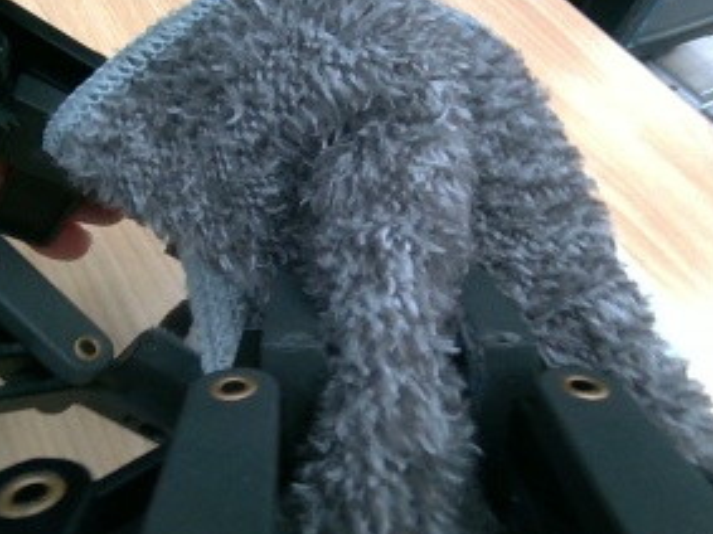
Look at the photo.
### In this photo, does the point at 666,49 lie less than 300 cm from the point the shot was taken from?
Yes.

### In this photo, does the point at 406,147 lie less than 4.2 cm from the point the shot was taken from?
No.

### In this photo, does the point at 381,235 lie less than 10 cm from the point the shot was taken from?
Yes.

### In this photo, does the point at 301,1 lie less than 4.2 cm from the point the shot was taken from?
No.

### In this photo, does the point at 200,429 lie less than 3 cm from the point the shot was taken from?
No.

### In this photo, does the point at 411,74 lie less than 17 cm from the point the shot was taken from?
Yes.

